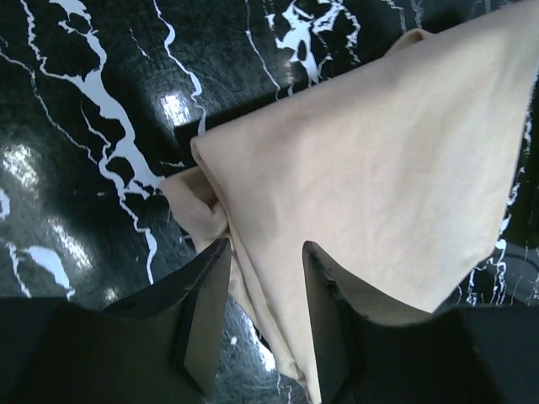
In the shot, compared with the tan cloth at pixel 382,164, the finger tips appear lower.
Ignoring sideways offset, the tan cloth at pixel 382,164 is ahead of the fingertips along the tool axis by 5.5 cm.
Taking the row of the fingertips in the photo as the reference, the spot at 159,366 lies below it.
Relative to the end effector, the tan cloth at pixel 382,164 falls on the right.
